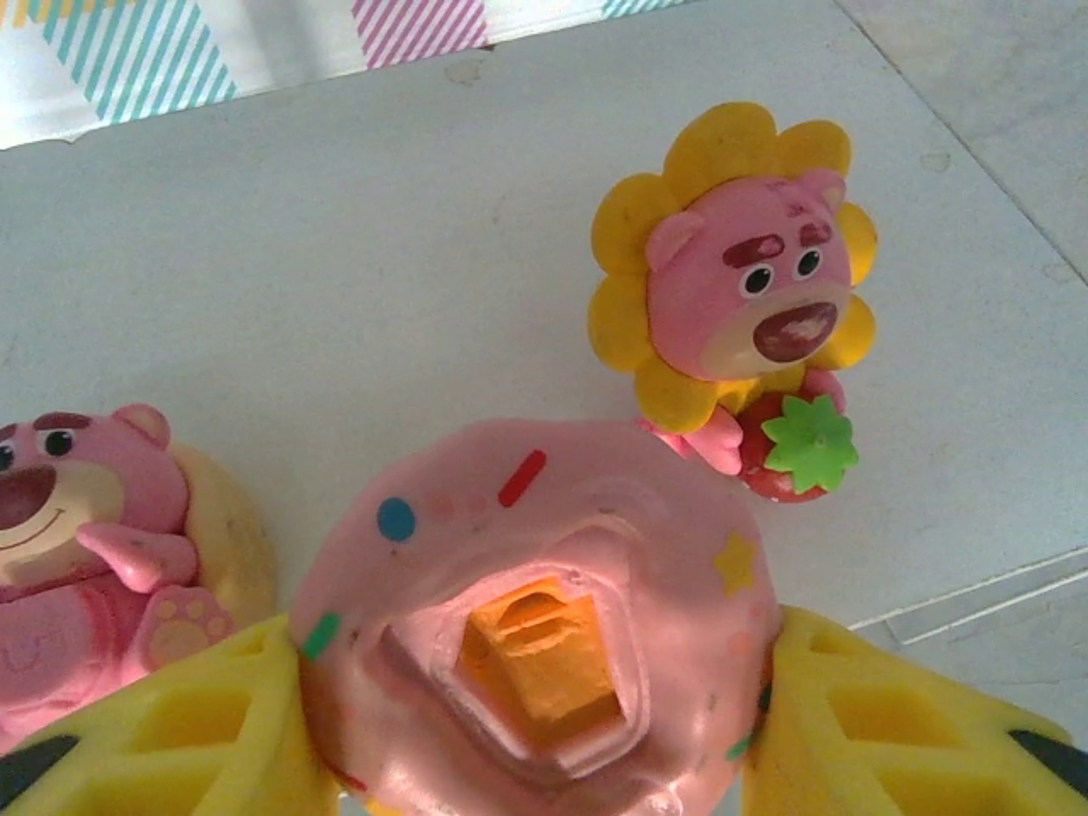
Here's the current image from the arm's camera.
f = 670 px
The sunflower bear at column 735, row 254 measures 51mm across.
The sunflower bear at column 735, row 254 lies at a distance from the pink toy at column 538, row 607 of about 61mm.
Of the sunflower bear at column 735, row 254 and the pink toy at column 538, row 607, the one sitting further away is the sunflower bear.
